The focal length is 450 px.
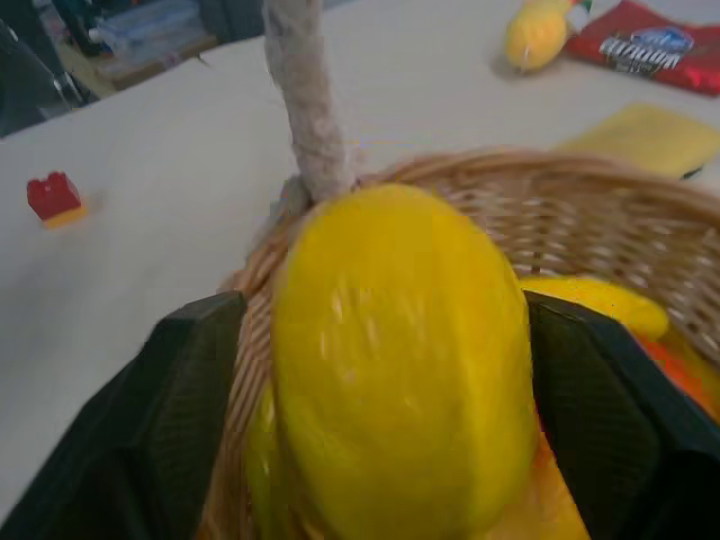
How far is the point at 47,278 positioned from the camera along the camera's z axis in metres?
0.33

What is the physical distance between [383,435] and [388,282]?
2.4cm

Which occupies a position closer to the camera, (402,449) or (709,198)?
(402,449)

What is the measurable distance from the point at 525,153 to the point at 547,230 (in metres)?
0.04

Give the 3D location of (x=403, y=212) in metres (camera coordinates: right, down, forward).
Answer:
(0.009, -0.010, 0.083)

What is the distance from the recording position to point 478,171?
187 millimetres

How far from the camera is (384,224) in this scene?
8.0cm

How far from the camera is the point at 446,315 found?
0.07 meters

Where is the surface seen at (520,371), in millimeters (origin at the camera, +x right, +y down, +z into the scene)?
(30, 18, 79)

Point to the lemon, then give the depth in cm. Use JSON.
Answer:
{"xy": [394, 360], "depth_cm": 7.0}

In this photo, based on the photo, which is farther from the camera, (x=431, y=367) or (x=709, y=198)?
(x=709, y=198)

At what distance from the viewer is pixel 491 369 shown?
0.07 m

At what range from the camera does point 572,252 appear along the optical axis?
0.21 metres

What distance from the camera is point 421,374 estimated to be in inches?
2.71

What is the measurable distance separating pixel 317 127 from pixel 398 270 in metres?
0.09

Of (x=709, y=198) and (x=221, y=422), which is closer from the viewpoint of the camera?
(x=221, y=422)

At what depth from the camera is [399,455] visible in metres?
0.07

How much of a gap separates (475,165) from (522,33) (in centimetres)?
28.2
